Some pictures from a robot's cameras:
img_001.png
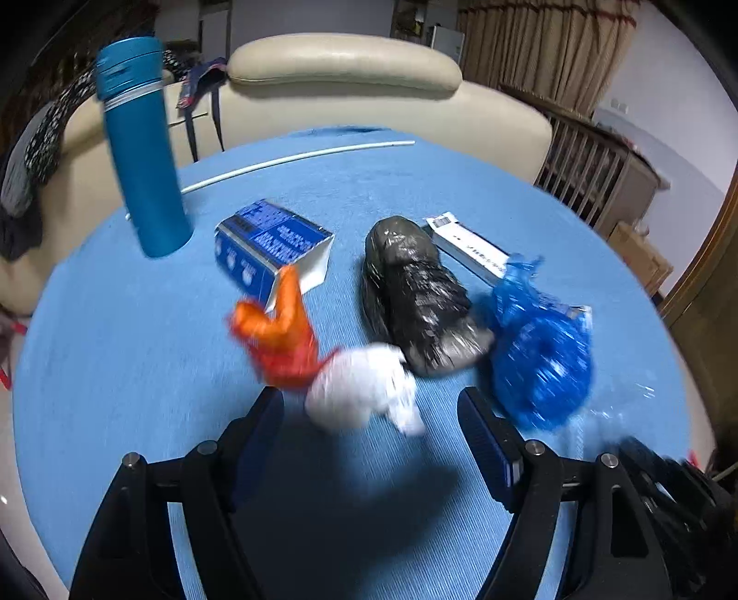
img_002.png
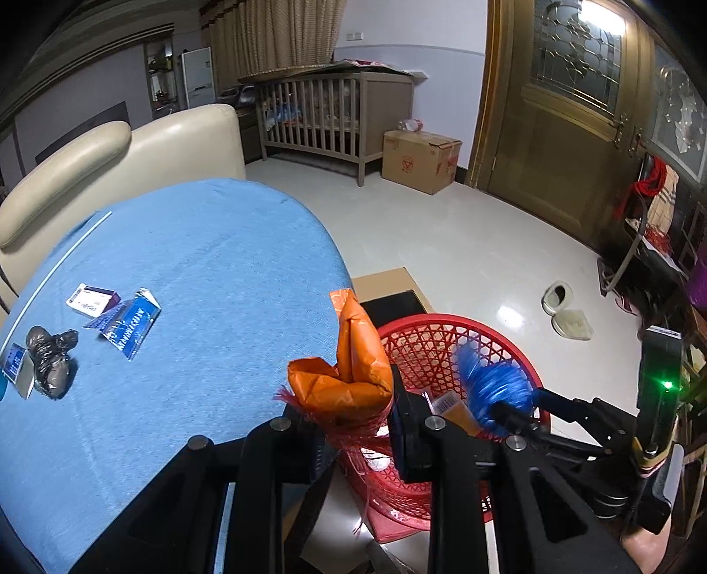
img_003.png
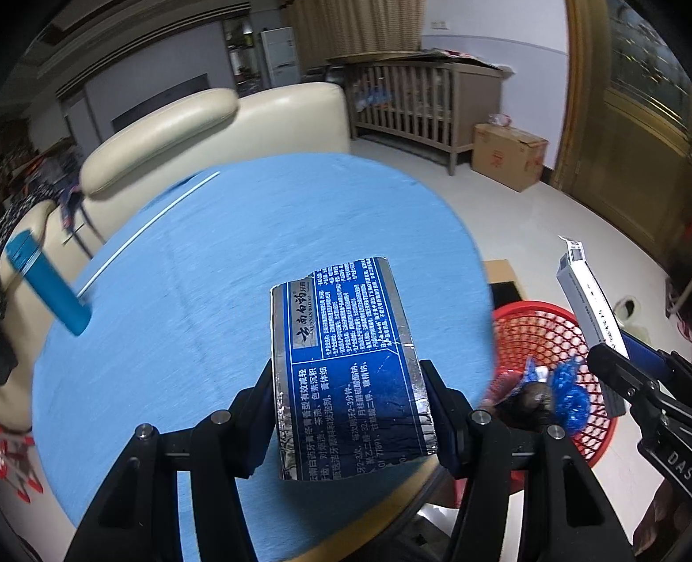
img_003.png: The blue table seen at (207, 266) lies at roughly 346 millimetres from the camera.
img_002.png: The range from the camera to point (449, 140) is 1642 millimetres.
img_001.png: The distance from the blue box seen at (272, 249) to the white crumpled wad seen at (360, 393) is 122 millimetres.
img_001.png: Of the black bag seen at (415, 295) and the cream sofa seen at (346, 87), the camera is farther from the cream sofa.
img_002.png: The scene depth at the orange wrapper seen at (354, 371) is 89 millimetres.
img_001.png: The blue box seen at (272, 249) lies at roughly 191 millimetres from the camera.
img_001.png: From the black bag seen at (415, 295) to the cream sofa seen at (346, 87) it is 558 millimetres.
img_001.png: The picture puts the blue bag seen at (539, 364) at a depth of 128 millimetres.
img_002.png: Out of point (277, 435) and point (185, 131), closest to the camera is point (277, 435).
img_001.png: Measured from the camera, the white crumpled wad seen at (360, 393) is 128 millimetres away.
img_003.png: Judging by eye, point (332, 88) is 722 millimetres from the camera.
